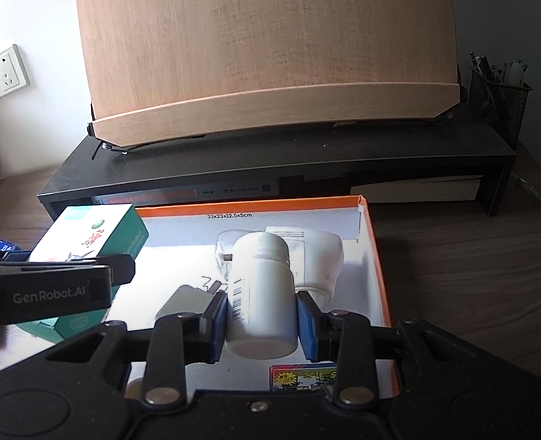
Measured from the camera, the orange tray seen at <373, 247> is 22.3 centimetres away.
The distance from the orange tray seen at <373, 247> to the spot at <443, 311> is 8.3 centimetres.
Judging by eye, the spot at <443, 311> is 22.8 centimetres from the camera.
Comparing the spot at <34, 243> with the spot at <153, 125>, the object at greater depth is the spot at <34, 243>.
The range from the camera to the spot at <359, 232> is 27.6 centimetres.
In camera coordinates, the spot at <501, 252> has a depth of 25.7 centimetres.
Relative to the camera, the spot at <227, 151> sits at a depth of 29.5 centimetres.
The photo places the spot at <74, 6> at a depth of 34.1 centimetres.
